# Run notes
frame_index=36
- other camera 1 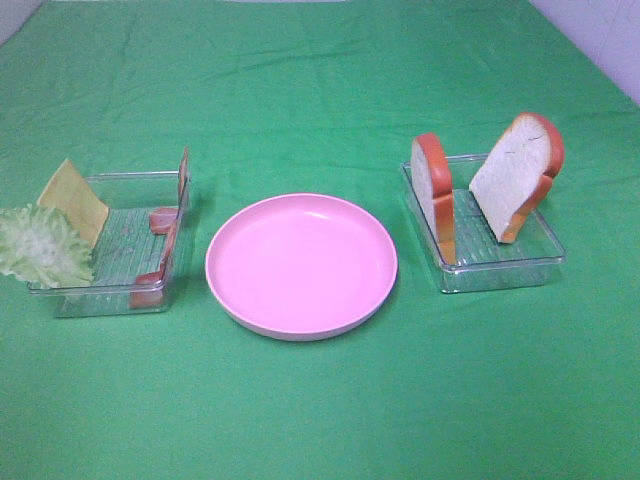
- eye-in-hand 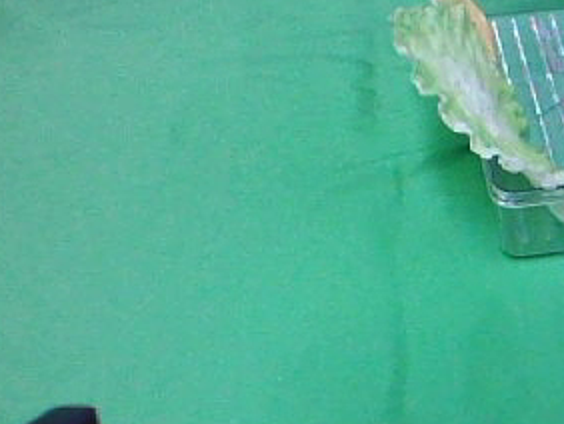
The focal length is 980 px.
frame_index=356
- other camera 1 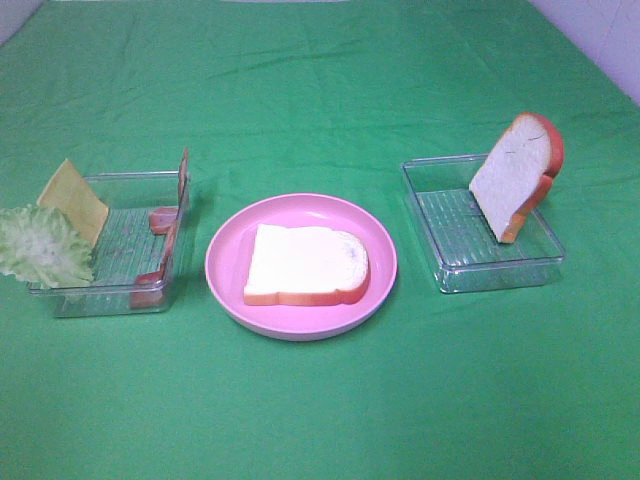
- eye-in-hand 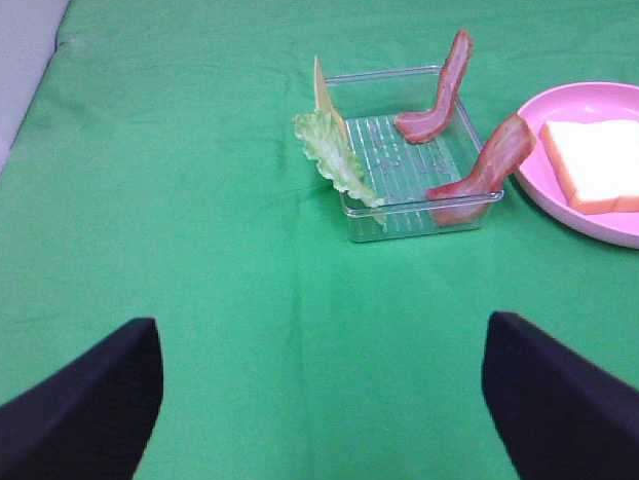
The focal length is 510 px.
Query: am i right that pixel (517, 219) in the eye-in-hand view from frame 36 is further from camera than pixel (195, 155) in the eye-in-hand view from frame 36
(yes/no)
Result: No
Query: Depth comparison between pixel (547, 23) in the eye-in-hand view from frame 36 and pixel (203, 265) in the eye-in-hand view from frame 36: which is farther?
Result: Pixel (547, 23) in the eye-in-hand view from frame 36
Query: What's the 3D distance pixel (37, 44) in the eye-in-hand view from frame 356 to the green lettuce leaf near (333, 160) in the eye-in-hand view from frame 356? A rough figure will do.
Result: 18 inches
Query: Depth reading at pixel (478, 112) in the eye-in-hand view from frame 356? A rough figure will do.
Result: 22 inches
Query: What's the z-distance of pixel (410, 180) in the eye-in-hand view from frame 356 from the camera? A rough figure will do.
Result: 19 inches
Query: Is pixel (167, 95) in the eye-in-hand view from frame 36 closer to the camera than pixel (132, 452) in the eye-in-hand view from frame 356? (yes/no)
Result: No
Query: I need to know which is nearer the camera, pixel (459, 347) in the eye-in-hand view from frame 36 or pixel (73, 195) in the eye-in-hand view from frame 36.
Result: Pixel (459, 347) in the eye-in-hand view from frame 36
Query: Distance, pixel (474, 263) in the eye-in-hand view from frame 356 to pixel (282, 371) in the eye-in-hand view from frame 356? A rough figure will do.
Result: 7 inches
